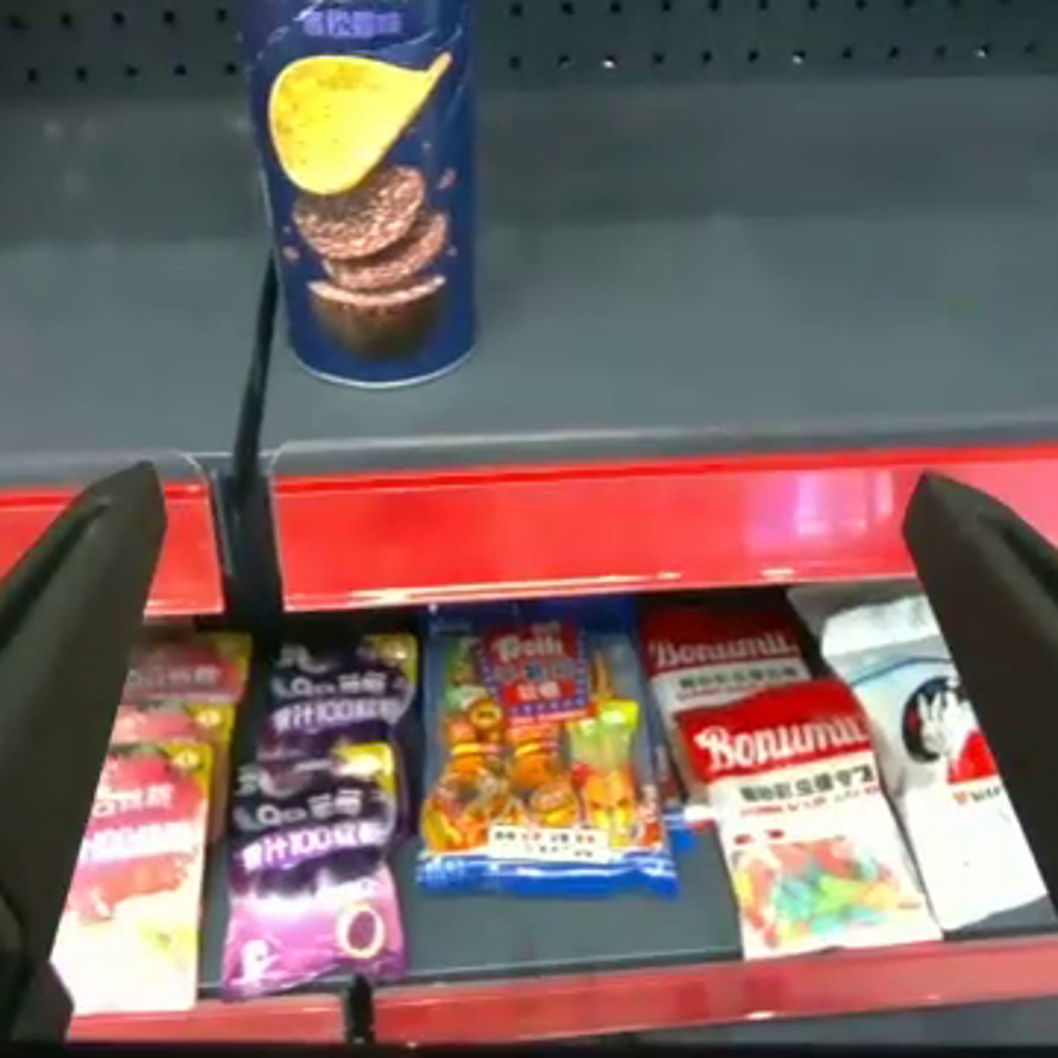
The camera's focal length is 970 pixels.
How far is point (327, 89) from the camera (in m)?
0.243
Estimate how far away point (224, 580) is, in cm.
29.1
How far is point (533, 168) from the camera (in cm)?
42.2
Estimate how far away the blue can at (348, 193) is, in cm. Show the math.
True size ~ 5.9 cm
Endpoints: (265, 193), (474, 193)
Size in the image = 474 - 265 = 209 px
Distance = focal length * true size / size in the image = 970 * 5.9 / 209 = 27.4 cm
